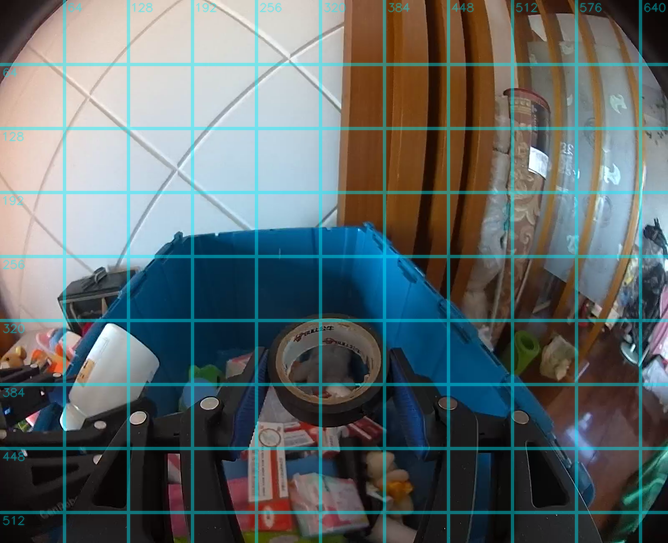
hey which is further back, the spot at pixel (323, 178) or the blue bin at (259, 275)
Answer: spot at pixel (323, 178)
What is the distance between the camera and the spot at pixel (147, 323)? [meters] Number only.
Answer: 0.285
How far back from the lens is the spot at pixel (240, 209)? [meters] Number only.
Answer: 0.637
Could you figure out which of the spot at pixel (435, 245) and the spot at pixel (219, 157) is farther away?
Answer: spot at pixel (435, 245)
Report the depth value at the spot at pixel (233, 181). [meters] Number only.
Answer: 0.595
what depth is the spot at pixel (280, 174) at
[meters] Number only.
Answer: 0.626
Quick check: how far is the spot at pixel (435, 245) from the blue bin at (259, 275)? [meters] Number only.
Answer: 0.498
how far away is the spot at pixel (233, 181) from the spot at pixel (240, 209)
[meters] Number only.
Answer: 0.081
